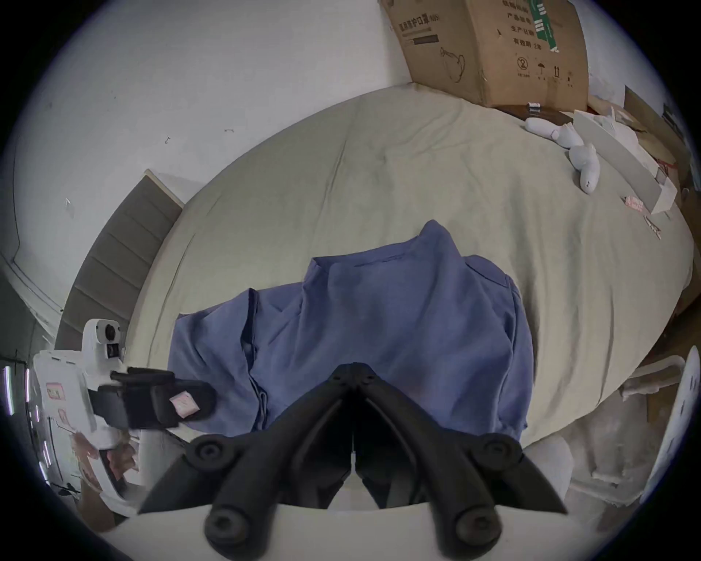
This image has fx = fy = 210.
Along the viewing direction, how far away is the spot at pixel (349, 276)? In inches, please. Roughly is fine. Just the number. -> 8
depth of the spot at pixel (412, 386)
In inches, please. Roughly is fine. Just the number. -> 5
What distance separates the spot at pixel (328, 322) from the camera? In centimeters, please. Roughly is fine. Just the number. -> 18
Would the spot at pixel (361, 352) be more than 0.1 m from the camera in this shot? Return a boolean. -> True
